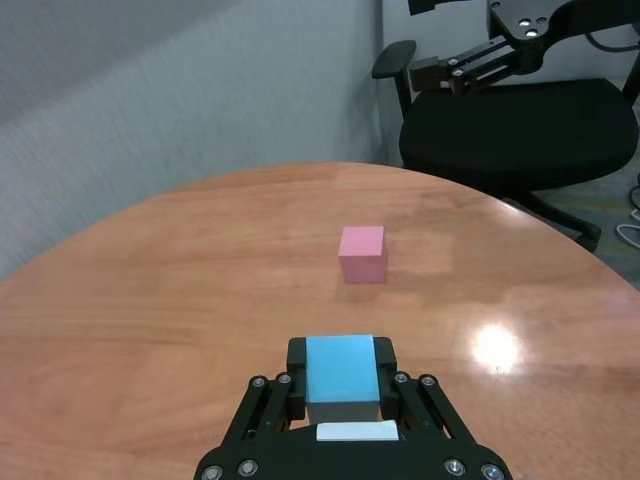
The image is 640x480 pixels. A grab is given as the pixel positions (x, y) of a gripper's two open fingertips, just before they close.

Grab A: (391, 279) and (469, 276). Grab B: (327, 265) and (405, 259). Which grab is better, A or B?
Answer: B

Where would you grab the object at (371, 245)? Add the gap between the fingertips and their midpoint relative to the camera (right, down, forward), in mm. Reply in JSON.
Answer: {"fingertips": [[332, 262], [401, 263]], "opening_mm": 52, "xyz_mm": [38, 14, 296]}

